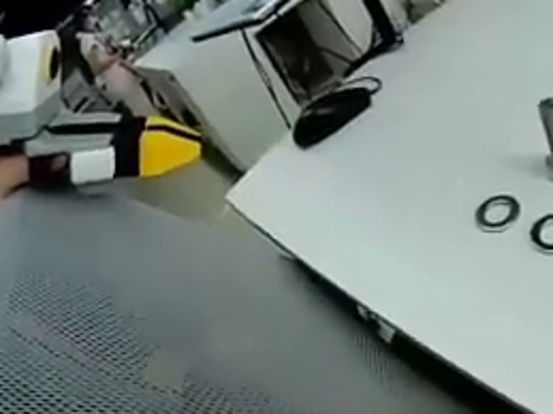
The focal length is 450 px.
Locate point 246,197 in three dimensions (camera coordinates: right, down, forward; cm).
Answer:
(-4.0, -1.3, 59.4)

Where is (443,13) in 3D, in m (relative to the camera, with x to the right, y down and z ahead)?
(0.252, -0.330, 0.673)

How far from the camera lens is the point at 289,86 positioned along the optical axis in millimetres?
2855

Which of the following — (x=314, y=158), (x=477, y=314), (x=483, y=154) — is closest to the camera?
(x=477, y=314)

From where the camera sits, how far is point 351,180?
0.472 metres

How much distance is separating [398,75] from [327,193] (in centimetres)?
22.2

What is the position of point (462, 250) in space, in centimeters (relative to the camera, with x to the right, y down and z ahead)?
(13.8, 3.3, 31.5)

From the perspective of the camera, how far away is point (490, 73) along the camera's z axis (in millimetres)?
464

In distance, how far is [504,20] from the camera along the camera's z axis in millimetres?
541

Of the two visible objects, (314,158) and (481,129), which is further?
(314,158)

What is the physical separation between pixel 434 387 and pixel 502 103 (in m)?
0.295

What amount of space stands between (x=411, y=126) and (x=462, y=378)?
0.976ft

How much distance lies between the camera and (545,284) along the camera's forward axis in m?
0.251

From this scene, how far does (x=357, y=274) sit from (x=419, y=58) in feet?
1.200

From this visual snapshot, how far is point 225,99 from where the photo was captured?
2564 millimetres

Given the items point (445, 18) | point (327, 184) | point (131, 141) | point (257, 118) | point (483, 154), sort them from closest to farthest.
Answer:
point (131, 141) → point (483, 154) → point (327, 184) → point (445, 18) → point (257, 118)

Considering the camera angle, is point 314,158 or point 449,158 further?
point 314,158

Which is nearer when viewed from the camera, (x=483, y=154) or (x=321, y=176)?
(x=483, y=154)

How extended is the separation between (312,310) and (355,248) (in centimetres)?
6.7

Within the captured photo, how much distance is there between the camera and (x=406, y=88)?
545 mm

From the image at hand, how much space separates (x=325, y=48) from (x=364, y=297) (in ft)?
9.078

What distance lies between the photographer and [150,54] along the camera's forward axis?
4049 mm

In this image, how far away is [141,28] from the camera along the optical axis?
4846mm
